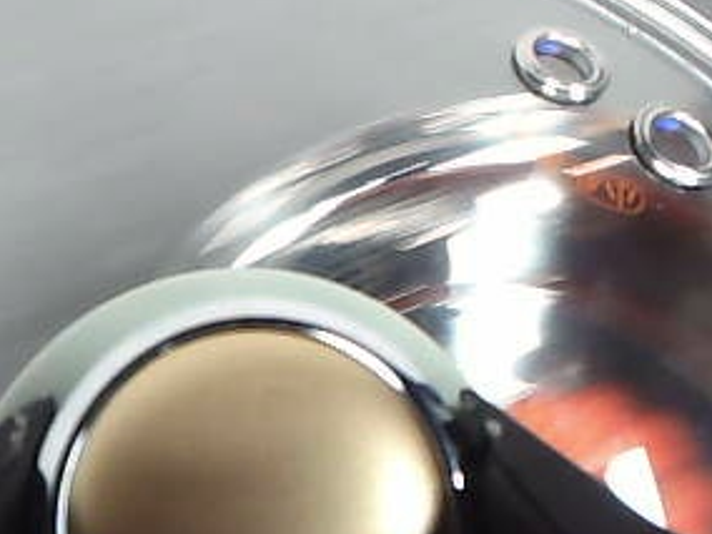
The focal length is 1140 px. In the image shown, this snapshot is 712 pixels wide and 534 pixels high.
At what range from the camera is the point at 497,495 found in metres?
0.109

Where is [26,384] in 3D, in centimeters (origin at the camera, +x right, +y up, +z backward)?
(-3.6, -1.3, -12.4)

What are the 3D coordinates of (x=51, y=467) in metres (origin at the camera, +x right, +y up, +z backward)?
(-0.030, -0.020, -0.112)

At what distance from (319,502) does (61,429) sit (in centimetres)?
2.6

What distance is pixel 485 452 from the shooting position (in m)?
0.116

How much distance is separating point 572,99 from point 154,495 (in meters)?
0.127

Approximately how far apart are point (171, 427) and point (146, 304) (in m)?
0.016

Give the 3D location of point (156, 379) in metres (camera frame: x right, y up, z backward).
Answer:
(-0.019, -0.011, -0.108)

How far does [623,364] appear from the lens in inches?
7.85

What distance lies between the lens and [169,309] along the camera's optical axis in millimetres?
114

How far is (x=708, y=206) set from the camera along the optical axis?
20.0 cm

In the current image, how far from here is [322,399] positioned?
10.9cm

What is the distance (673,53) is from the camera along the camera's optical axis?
198mm

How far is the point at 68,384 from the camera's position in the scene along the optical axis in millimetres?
114

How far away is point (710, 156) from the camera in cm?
19.9
